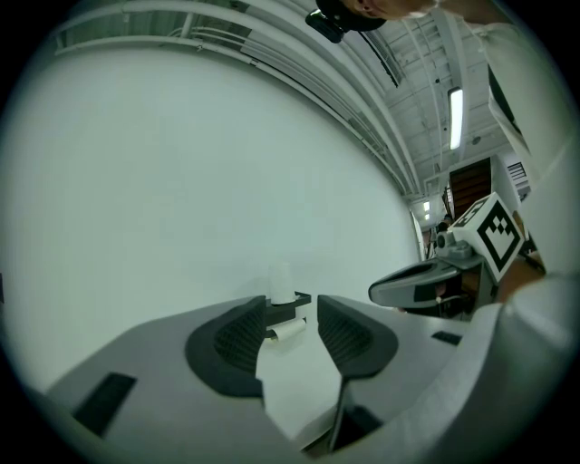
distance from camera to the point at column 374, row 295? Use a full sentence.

The z-distance from the camera to the point at column 374, row 295 is 14.4 cm.

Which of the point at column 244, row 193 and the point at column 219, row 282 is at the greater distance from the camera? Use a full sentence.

Between the point at column 244, row 193 and the point at column 219, row 282, the object deeper in the scene is the point at column 244, row 193.

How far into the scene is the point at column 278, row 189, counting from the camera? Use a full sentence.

From the lens, the point at column 278, row 189 is about 51.9 cm away.

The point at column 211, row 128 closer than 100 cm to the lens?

yes

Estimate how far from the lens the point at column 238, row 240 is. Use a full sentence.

The range from the camera to the point at column 238, row 240 is 38.4 cm.

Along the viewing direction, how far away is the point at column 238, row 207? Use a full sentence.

The range from the camera to the point at column 238, row 207 is 40.6 cm.

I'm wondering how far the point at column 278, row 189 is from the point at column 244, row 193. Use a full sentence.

The 3D distance between the point at column 244, row 193 and the point at column 278, row 189 comes to 14.4 cm.

